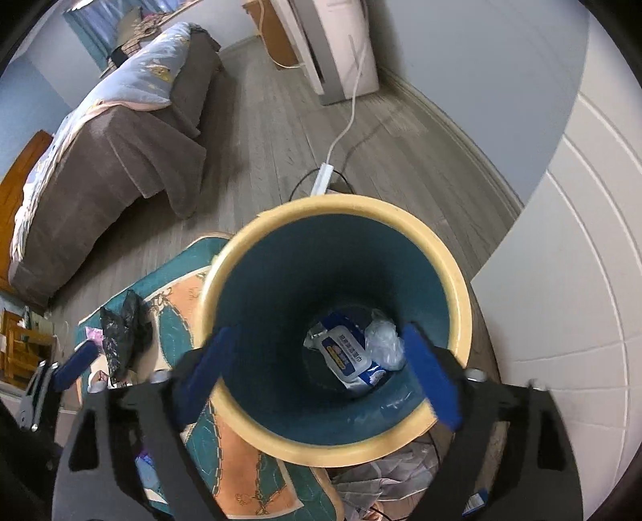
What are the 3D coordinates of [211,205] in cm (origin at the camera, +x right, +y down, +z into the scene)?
(-33.7, -17.9, 71.7)

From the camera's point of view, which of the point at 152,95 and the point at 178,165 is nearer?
the point at 152,95

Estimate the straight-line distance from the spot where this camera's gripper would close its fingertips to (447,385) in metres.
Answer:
0.075

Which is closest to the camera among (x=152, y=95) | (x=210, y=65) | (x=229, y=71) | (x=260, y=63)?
(x=152, y=95)

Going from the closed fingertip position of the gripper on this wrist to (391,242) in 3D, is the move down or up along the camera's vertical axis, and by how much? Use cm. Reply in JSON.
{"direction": "up", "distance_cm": 5.8}

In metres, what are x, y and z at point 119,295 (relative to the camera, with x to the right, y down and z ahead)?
(-0.369, 0.061, 0.347)

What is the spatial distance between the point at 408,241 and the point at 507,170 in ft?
1.238

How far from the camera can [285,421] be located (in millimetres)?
206

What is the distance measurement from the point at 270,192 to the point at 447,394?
2.175 ft

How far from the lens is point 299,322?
0.408m

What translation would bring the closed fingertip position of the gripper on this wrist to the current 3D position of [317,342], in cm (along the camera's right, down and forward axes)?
(-0.2, 10.2, 28.2)

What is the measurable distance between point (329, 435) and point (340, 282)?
0.759 feet

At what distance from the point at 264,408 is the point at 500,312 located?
14.21 inches

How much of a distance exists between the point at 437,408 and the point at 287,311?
0.315 meters

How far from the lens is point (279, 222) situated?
261 millimetres

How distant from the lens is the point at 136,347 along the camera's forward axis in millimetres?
267

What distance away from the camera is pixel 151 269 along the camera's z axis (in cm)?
69.7

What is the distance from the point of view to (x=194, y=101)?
860mm

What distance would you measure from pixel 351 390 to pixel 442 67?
72.0 cm

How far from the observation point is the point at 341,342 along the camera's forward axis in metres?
0.404

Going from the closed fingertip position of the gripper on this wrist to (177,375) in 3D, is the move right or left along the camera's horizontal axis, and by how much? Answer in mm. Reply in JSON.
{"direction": "left", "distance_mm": 48}

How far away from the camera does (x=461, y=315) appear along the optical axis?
17.5cm

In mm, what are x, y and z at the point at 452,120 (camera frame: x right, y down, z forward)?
(352, -371, 498)

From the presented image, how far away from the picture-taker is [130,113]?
0.452m

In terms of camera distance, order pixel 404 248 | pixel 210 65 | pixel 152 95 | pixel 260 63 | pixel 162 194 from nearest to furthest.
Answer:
pixel 404 248, pixel 152 95, pixel 162 194, pixel 210 65, pixel 260 63

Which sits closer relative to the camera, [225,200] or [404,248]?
[404,248]

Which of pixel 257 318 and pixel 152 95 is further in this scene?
pixel 152 95
